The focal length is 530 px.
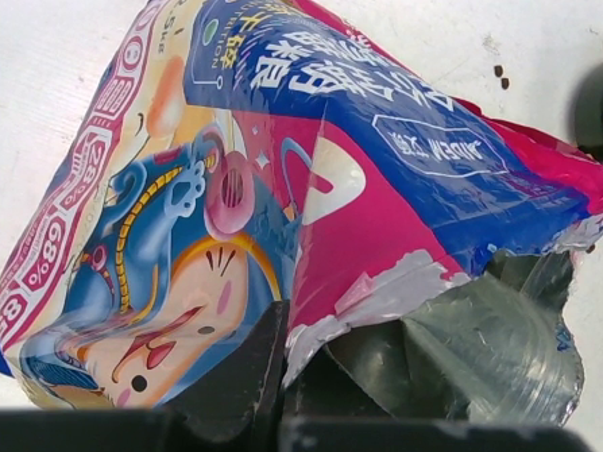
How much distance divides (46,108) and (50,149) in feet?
0.099

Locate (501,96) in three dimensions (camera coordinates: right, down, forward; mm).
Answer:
(175, -113, 468)

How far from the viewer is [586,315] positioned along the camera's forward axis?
0.483 metres

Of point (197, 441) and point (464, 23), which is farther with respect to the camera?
point (464, 23)

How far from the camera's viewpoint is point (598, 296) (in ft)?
1.590

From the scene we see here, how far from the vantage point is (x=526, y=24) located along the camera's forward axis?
0.471 metres

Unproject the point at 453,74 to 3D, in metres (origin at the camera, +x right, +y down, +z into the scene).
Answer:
(0.131, -0.129, 0.460)

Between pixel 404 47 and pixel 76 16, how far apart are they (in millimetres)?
259

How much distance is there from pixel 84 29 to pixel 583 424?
1.806ft

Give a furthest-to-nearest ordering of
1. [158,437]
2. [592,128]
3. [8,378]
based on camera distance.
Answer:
[592,128]
[8,378]
[158,437]

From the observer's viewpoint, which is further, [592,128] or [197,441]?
[592,128]

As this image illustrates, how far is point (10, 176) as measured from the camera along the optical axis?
40.0cm

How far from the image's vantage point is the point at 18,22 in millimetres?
401

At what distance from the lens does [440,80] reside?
45.8 centimetres

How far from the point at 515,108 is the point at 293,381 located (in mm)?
445

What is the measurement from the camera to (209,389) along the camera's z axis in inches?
3.35

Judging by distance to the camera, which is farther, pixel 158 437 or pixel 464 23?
pixel 464 23

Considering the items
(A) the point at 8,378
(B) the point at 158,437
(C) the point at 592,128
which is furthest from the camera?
(C) the point at 592,128

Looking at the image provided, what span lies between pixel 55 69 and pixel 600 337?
523mm

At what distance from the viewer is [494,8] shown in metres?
0.466

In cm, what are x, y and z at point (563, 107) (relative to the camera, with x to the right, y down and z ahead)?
(23.6, -10.7, 47.8)

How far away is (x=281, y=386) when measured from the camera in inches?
3.43

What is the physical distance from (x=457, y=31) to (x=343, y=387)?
0.439m
